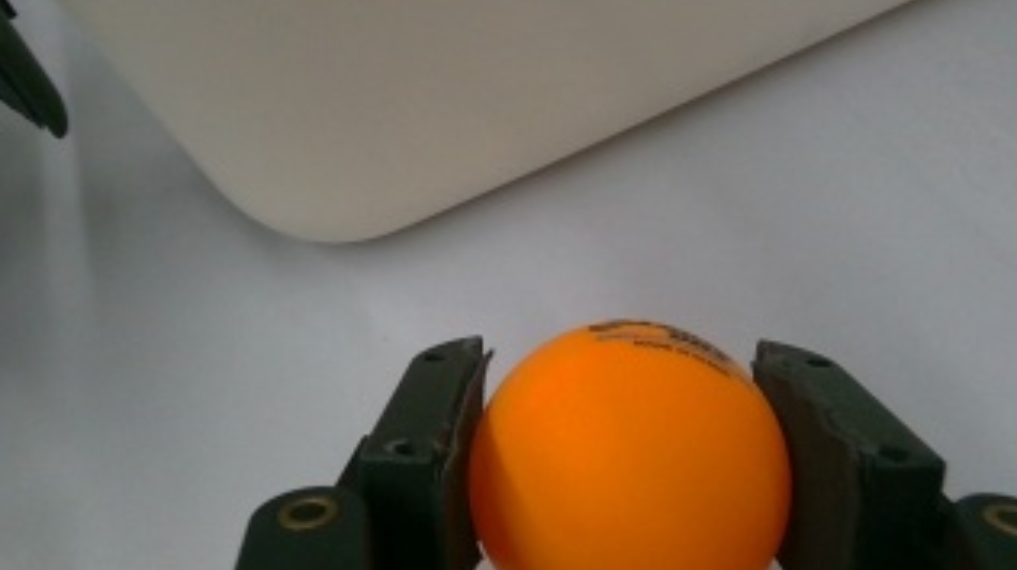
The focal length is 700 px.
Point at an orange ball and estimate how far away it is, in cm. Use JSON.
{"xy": [632, 481], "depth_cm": 6.5}
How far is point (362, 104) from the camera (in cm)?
12.6
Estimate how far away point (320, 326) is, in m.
0.158
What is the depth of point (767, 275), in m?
0.147
